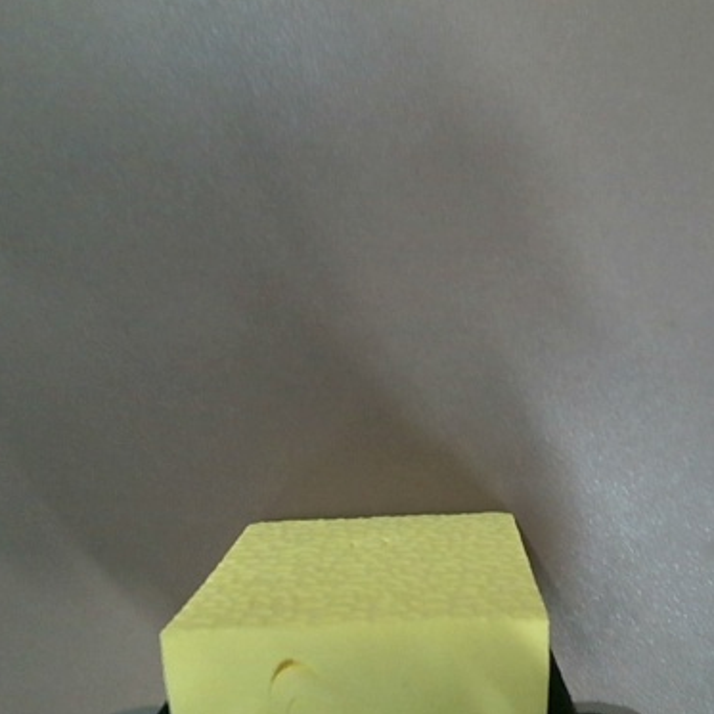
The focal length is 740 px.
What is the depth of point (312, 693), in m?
0.11
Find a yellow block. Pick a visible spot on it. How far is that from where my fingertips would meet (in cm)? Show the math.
Where the fingertips would meet: at (378, 661), depth: about 16.4 cm
Yellow block: at (357, 665), depth: about 11.2 cm
Ahead = object depth - fingertip depth = 11.2 - 16.4 = -5.2 cm
Right of the fingertips: about 0.0 cm
Down from the fingertips: about -1.8 cm
Total distance = sqrt(ahead^2 + right^2 + down^2) = sqrt((-5.2)^2 + 0.0^2 + (-1.8)^2) = 5.5 cm
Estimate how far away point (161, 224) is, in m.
0.16
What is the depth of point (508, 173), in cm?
16.0
